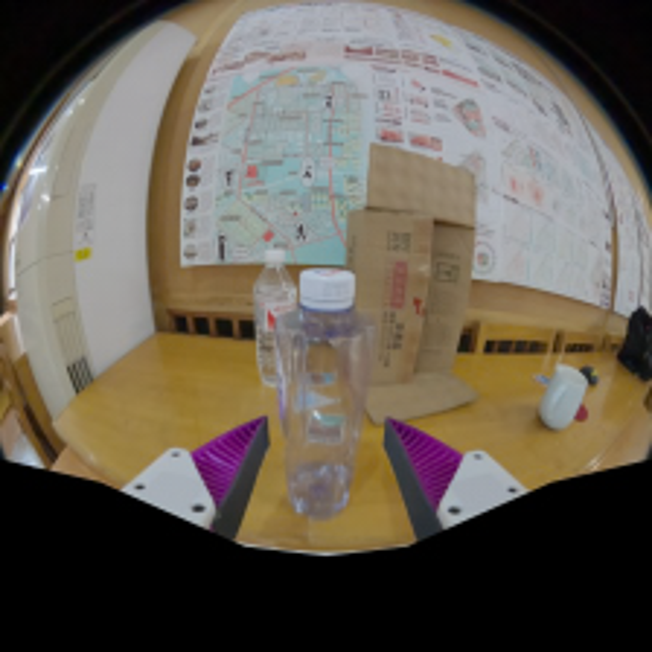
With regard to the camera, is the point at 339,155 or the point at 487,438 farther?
the point at 339,155

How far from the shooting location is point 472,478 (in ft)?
0.243

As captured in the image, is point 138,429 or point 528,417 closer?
point 138,429

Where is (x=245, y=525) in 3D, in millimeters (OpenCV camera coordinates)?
(-81, 201, 184)

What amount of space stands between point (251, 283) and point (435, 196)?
46.5 cm

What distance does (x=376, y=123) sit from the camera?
457 millimetres

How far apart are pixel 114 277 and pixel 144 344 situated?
196 mm

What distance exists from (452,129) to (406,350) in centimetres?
57.5

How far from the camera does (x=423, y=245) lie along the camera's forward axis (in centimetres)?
35.6

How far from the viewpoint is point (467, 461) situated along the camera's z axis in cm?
8.9

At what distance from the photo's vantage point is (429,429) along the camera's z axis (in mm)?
338

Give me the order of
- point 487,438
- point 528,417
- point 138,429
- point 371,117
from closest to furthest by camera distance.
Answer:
point 138,429
point 487,438
point 528,417
point 371,117

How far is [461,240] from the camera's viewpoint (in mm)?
393

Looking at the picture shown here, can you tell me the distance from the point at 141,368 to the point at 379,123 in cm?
78.2

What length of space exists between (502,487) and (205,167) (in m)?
0.743

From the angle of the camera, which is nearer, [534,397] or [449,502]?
[449,502]

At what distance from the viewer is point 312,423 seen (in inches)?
6.23

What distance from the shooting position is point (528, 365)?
0.519m

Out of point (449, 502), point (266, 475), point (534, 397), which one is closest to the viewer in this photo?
point (449, 502)

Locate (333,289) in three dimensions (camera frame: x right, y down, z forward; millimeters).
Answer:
(4, -20, 144)

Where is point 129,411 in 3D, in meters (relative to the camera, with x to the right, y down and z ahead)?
(-0.328, 0.145, 0.307)

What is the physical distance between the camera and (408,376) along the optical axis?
0.439 m

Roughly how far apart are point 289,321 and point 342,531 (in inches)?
8.39
